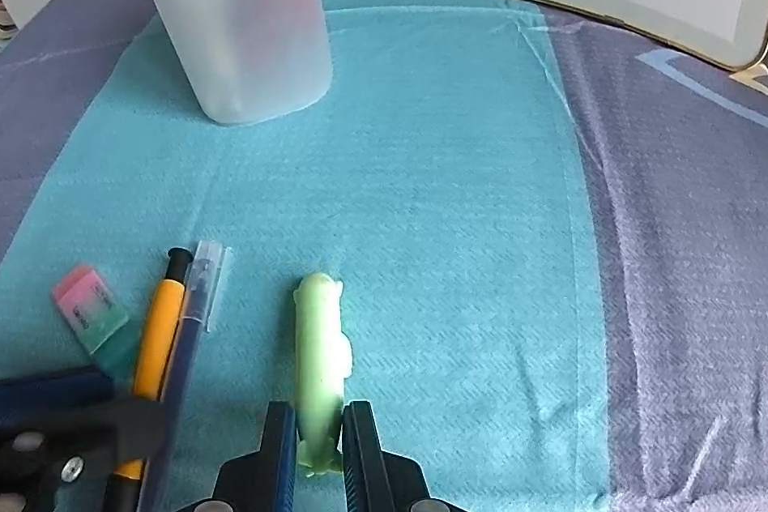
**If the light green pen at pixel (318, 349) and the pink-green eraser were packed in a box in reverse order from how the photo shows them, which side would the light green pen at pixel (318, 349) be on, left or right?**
Left

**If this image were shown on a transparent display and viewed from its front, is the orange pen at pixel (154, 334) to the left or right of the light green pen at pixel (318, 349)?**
Left

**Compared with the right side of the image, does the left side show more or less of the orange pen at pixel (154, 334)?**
More

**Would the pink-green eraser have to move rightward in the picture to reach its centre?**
Yes

